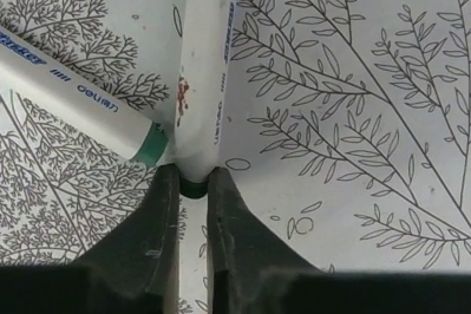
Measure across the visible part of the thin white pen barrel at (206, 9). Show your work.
Real size: about 1.2 cm
Opposite edges: (185, 7), (234, 12)
Apparent size = sqrt((234 - 185)^2 + (12 - 7)^2) = 49 px
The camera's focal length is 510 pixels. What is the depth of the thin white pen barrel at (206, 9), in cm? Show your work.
Depth = focal length * real size / apparent size = 510 * 1.2 / 49 = 12.5 cm
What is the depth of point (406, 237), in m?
0.165
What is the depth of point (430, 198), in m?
0.161
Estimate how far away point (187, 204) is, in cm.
11.0
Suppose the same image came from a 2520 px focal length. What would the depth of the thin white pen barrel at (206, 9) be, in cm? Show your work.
Depth = focal length * real size / apparent size = 2520 * 1.2 / 49 = 61.7 cm
